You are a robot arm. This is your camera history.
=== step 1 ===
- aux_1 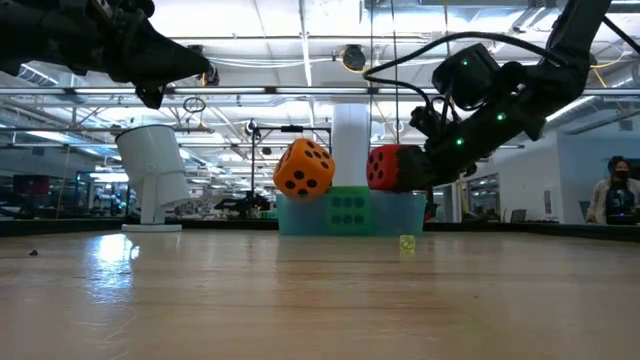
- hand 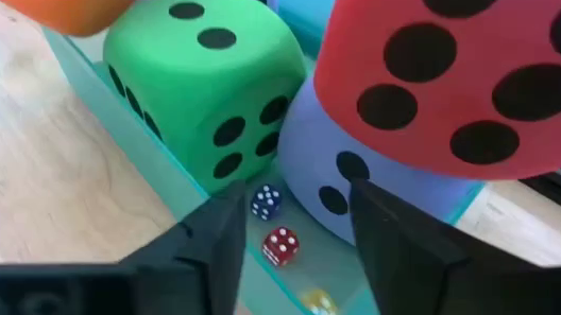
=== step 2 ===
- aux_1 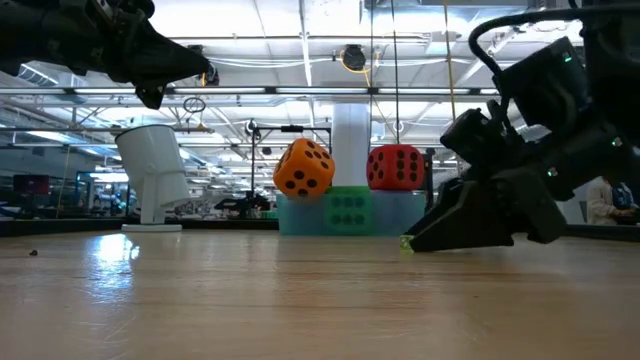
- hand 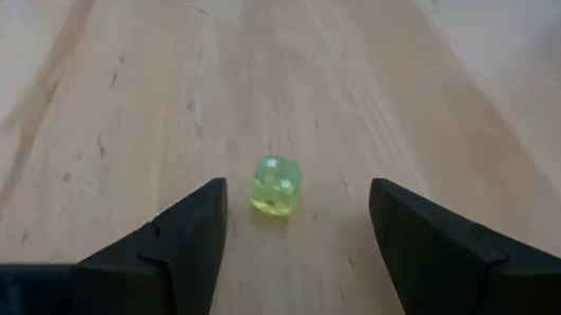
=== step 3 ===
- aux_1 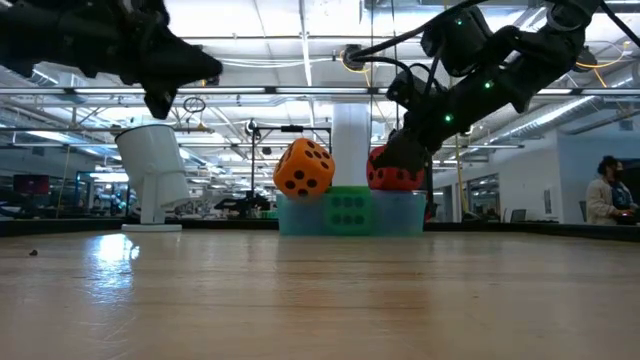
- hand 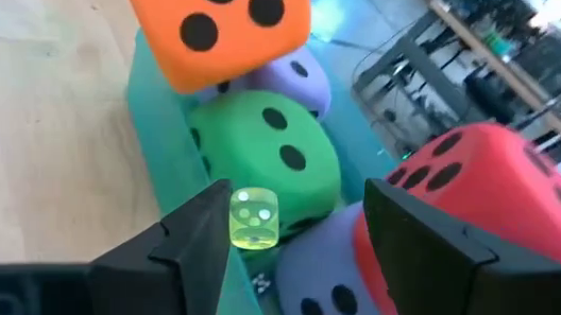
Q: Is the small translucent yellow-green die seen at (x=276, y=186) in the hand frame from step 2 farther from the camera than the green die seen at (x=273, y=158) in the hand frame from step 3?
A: nope
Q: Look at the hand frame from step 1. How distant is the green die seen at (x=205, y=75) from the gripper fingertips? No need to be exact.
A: ~2 inches
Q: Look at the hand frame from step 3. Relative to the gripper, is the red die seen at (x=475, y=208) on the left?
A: nope
